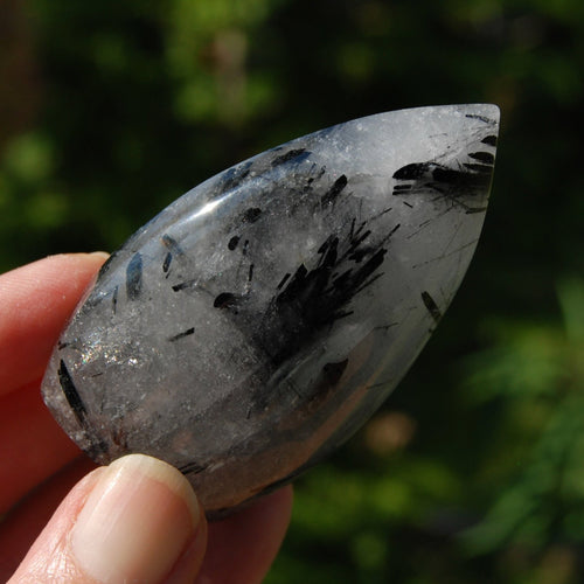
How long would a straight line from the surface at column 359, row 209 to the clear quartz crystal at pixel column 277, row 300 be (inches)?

0.5 inches.

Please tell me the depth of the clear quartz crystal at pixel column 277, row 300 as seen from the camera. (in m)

0.127 metres.

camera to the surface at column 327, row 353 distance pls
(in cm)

12.9 centimetres.

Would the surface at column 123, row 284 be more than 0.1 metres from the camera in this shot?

Yep.

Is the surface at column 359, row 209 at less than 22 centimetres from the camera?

Yep.

